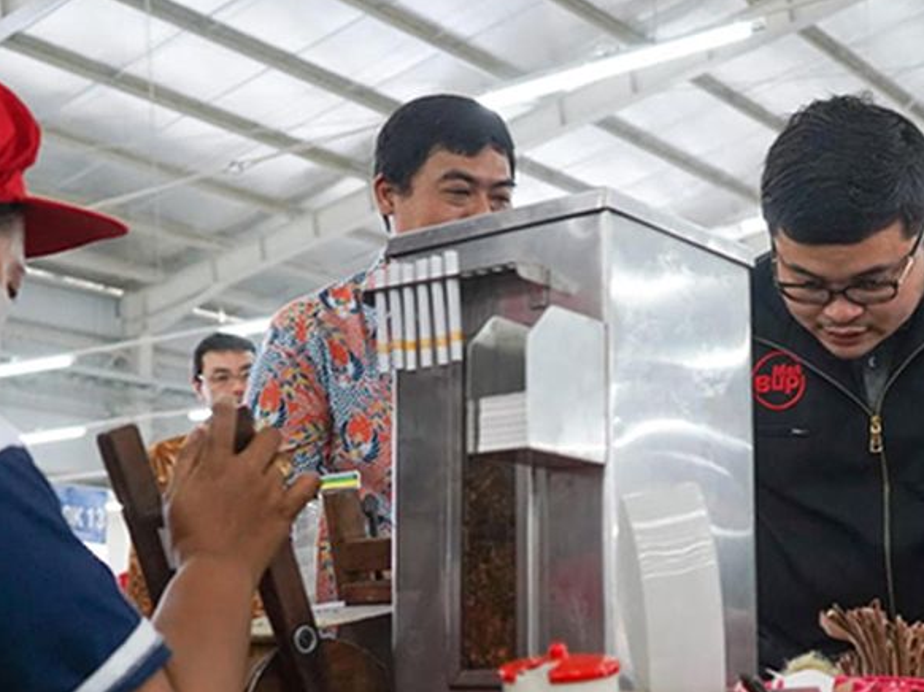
The depth at pixel (216, 607) is 1.10 metres.
From the viewpoint of this photo, pixel (823, 364) is 1.79 metres away.
Looking through the camera, the eyeglasses at (853, 289) are about 1.69 metres away.
Between pixel (791, 575) and pixel (545, 584), the one closer to the camera is pixel (545, 584).
The direct distance between pixel (545, 584) and the eyeglasses at (853, 289) works out to 0.56 metres.
